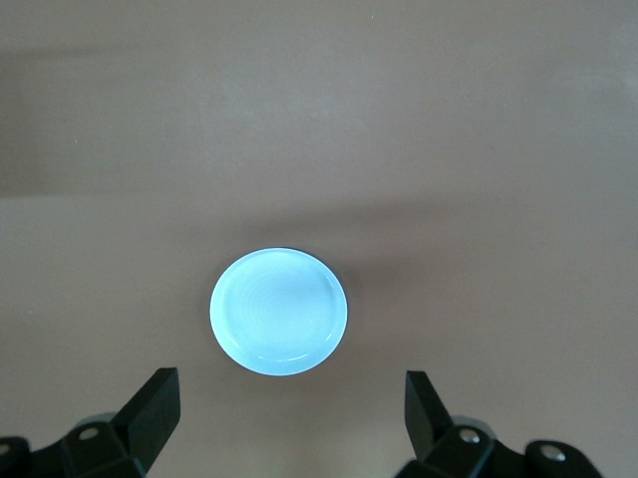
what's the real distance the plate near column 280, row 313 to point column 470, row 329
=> The plate near column 280, row 313 and point column 470, row 329 sit about 272 millimeters from each other.
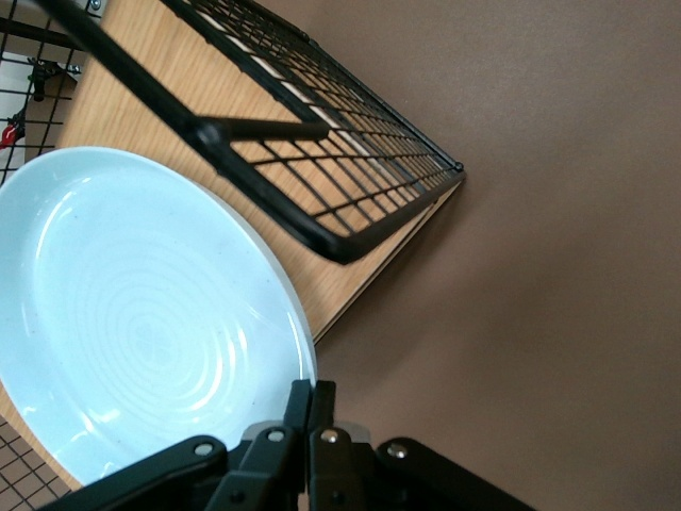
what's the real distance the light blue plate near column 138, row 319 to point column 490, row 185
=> The light blue plate near column 138, row 319 and point column 490, row 185 sit about 236 millimeters from each other.
